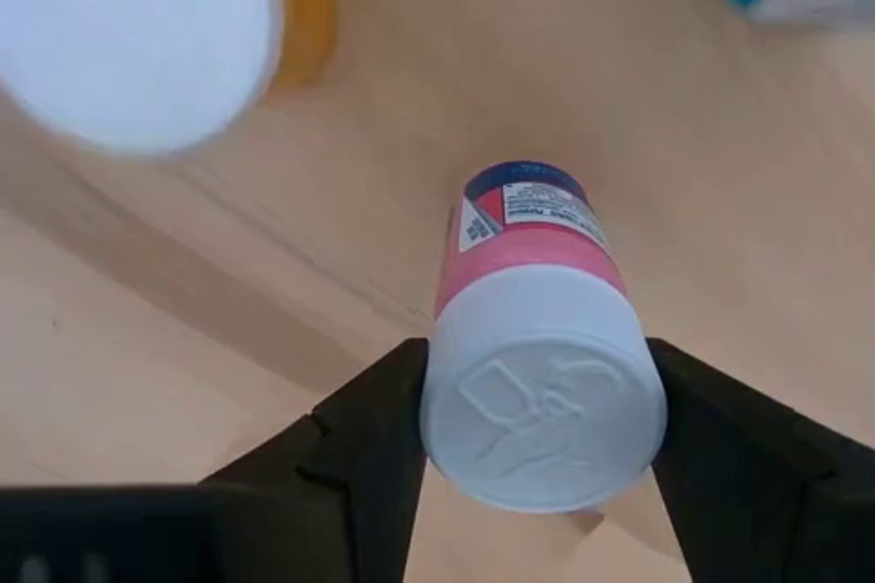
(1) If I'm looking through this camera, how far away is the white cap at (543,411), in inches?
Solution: Approximately 3.5 inches.
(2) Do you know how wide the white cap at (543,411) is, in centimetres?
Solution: Looks like 3.5 centimetres.
